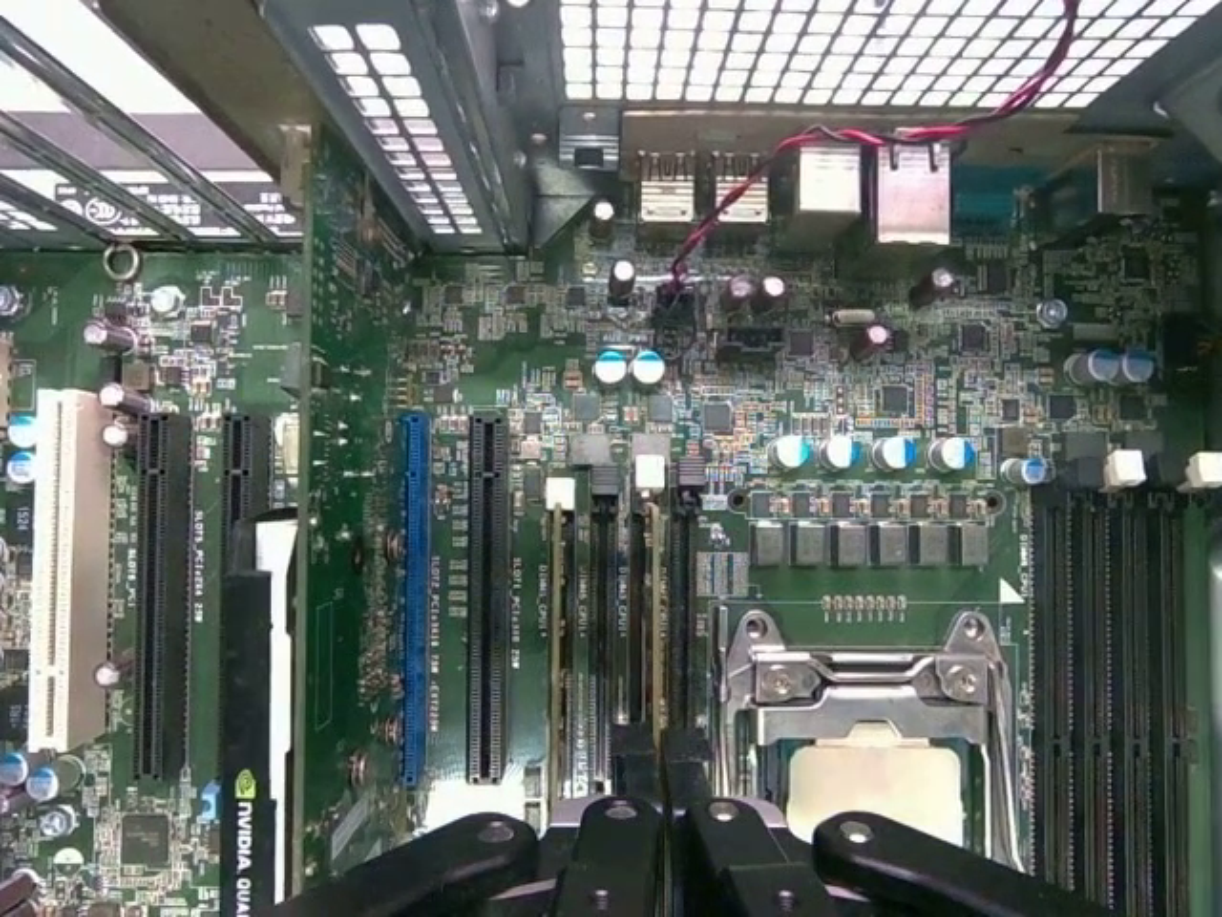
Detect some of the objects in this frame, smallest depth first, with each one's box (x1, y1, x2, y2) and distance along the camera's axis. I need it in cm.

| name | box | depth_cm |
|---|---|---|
| green motherboard | [0, 132, 1212, 917] | 18.9 |
| green riser circuit board | [0, 254, 300, 917] | 19.4 |

